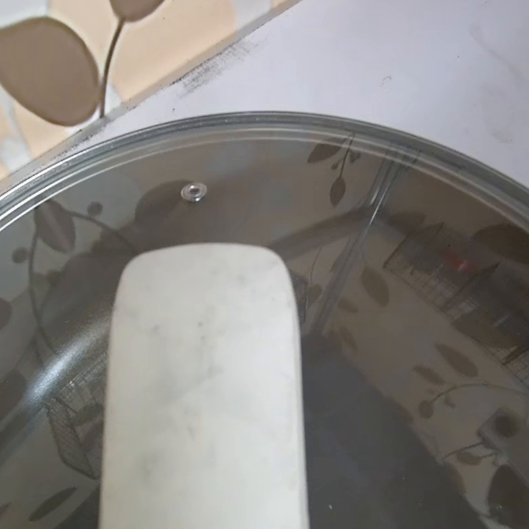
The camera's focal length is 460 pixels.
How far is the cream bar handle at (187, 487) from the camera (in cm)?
8.9
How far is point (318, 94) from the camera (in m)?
0.354
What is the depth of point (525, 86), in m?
0.330
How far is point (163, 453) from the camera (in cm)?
9.0
